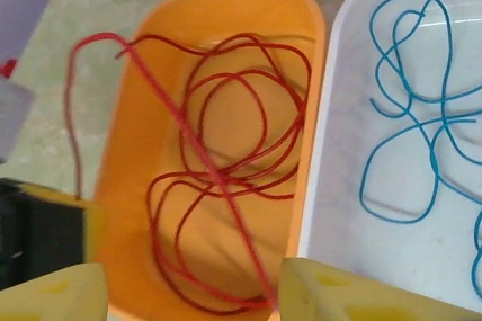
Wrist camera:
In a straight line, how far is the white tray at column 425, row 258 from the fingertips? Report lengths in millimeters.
225 mm
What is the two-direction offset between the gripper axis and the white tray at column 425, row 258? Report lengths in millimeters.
right by 142 mm / down by 117 mm
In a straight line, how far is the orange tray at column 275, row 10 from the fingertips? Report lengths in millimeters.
265 mm
